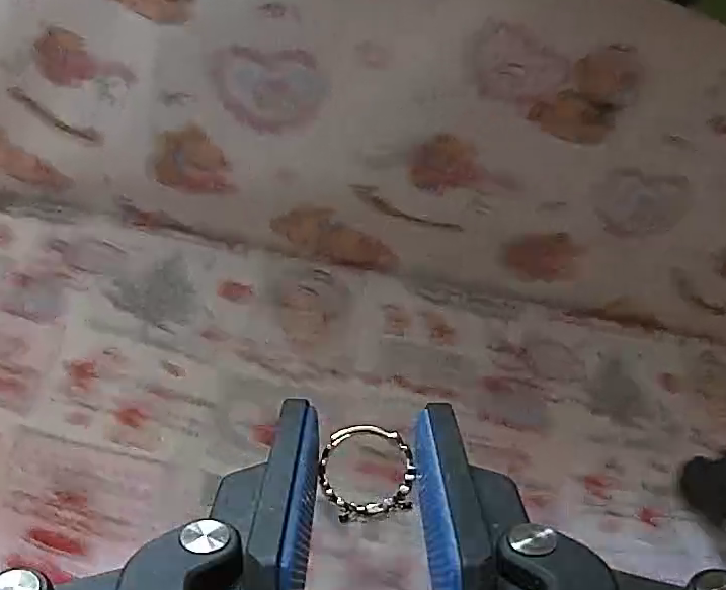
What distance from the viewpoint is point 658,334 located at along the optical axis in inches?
9.79

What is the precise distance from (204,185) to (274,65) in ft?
0.188

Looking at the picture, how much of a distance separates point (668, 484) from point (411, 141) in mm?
155

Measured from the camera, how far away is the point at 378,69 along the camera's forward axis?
0.574 feet

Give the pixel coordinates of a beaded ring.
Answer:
(366, 480)

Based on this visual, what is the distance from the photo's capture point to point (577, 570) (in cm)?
7.4

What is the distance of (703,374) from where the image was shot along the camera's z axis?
0.241 meters

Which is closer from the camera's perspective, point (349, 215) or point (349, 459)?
point (349, 459)

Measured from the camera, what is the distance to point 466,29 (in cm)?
16.2

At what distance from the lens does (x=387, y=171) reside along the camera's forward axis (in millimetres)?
203

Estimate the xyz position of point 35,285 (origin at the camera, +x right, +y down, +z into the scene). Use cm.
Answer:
(-12.1, -0.2, 20.7)

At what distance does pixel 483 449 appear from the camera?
0.199 meters

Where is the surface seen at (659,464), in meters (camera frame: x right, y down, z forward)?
(0.111, 0.065, 0.209)

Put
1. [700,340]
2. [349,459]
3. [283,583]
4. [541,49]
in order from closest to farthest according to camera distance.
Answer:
[283,583], [541,49], [349,459], [700,340]

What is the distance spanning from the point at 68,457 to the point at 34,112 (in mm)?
122

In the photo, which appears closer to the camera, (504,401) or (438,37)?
(438,37)

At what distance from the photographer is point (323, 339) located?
0.215 metres

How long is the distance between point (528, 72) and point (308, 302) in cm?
11.1
